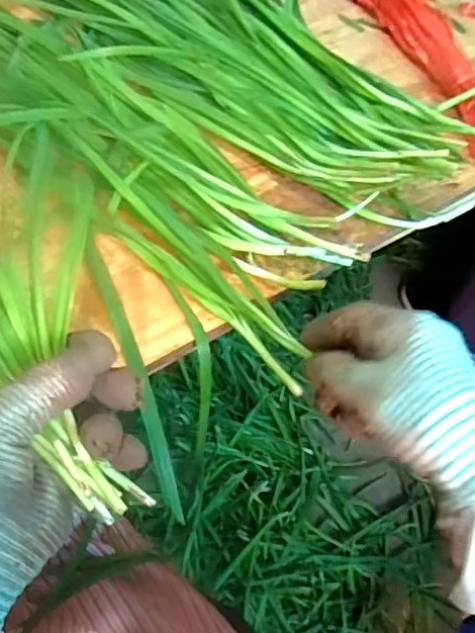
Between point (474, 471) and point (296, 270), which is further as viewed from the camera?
point (296, 270)

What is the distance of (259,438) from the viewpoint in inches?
39.97

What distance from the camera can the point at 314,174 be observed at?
1.463 ft

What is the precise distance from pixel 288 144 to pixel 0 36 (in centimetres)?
25.2

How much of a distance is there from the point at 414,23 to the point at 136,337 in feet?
1.35

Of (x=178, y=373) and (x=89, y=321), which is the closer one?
(x=89, y=321)

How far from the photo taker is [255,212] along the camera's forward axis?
413 mm

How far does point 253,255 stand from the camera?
41.9 centimetres

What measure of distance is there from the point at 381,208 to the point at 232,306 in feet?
0.55

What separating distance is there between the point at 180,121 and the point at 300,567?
682 mm

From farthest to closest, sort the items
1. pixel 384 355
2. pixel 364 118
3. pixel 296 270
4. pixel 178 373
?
1. pixel 178 373
2. pixel 364 118
3. pixel 296 270
4. pixel 384 355

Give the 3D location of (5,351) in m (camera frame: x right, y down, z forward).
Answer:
(-0.114, 0.018, 0.278)

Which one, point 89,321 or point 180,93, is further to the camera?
point 180,93

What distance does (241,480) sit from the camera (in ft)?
3.10

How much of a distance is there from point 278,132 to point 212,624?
0.40 meters

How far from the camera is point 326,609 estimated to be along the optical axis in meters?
0.84

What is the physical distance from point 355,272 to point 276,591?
714 mm

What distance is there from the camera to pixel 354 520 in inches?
37.65

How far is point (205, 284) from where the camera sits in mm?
386

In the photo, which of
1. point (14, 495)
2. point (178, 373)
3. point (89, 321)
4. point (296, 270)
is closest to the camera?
point (14, 495)

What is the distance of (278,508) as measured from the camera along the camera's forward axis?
930 mm

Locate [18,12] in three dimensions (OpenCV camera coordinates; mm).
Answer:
(-192, -257, 546)

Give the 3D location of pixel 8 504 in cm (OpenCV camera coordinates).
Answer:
(-9.8, 8.0, 23.1)
